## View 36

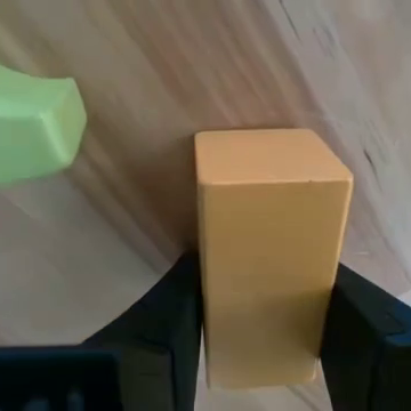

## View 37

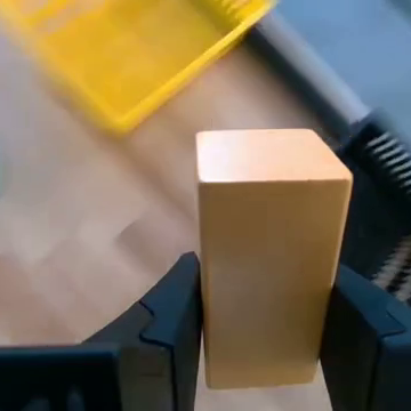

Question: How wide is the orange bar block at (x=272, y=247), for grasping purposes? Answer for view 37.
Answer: 3.0 centimetres

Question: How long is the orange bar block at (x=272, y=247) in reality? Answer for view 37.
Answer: 6.7 centimetres

